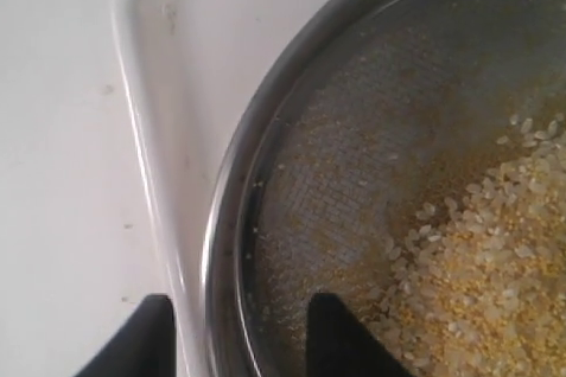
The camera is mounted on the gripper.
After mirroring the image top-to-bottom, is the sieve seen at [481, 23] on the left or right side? right
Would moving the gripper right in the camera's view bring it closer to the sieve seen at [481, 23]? yes
